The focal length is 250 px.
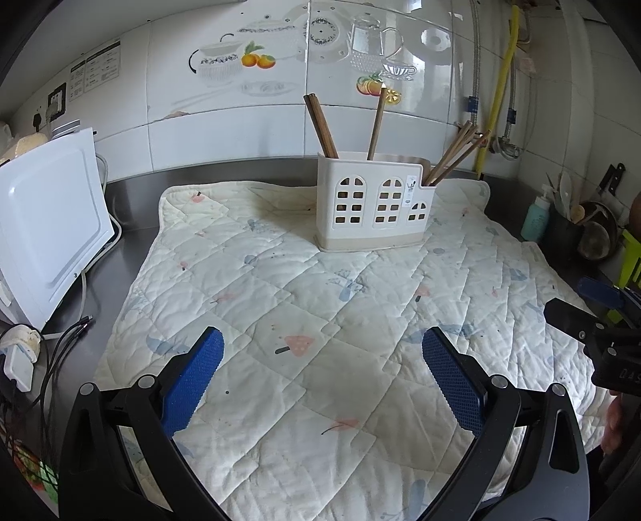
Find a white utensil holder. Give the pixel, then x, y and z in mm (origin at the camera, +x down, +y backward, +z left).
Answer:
(373, 204), at (-79, -347, -72)

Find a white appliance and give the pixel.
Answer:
(48, 225)

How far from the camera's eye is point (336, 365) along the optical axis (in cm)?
21.4

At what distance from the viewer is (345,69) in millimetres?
375

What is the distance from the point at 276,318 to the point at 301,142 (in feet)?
1.158

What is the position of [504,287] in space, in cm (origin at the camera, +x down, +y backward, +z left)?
(4.4, -31.2, -28.8)

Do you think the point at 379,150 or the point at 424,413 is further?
the point at 379,150

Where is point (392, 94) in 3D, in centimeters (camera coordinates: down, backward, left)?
(-34.2, -41.7, -14.4)

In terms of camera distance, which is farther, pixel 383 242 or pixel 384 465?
pixel 383 242

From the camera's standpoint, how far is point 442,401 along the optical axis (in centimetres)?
17.7

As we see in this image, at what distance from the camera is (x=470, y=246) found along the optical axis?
41.5 cm

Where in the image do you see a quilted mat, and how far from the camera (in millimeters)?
(321, 321), 259 millimeters

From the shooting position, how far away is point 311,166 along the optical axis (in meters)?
0.461

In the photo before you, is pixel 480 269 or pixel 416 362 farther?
pixel 480 269

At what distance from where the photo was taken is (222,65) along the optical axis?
0.328 m

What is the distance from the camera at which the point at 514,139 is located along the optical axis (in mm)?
494

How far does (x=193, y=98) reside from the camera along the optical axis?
1.156 ft

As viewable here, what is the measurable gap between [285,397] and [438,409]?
135 mm

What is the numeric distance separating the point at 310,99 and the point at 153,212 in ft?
1.377

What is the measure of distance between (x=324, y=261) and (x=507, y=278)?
1.028 ft
